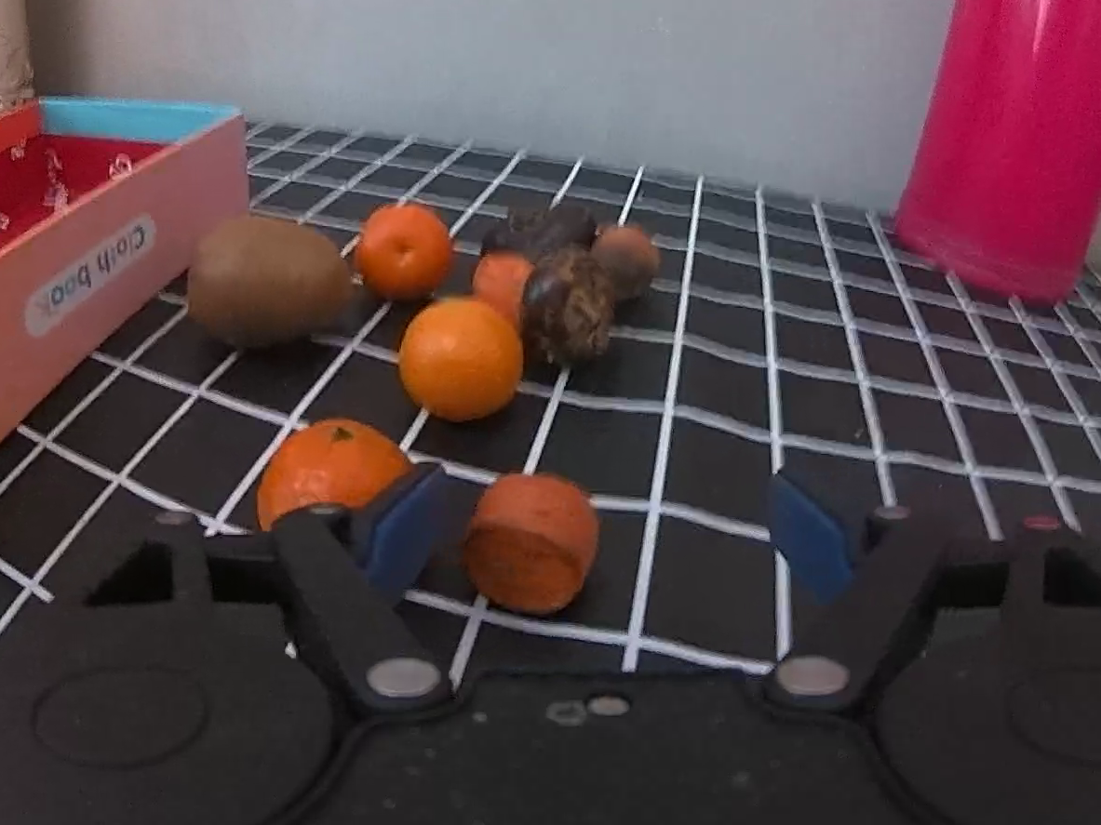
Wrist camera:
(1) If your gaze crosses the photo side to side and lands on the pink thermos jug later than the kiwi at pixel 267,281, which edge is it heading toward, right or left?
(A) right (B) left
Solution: (A)
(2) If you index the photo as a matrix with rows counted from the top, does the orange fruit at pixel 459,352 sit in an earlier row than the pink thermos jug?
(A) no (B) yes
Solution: (A)
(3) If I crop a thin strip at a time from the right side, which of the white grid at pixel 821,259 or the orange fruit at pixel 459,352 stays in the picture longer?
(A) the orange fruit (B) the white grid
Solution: (A)
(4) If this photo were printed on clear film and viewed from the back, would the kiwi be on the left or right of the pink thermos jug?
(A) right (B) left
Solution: (A)
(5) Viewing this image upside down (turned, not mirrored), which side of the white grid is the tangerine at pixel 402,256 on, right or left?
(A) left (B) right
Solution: (B)
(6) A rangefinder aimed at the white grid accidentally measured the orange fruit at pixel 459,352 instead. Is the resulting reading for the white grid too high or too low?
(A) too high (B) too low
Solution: (B)
